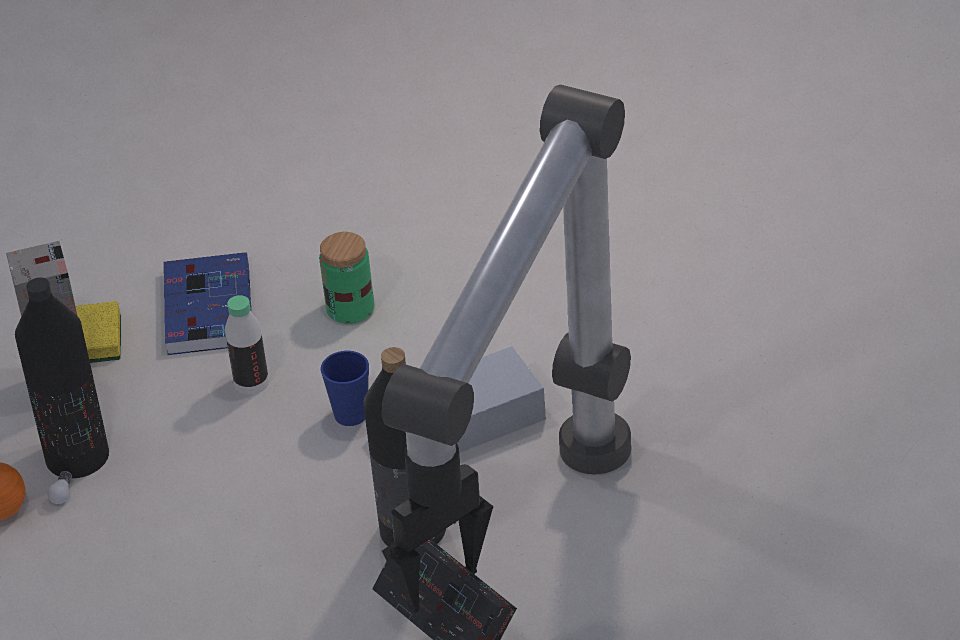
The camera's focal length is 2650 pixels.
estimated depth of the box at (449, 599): 10 feet
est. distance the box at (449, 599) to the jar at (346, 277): 2 feet
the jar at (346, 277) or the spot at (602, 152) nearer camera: The spot at (602, 152)
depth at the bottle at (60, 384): 11 feet
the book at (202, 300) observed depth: 13 feet
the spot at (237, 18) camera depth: 14 feet
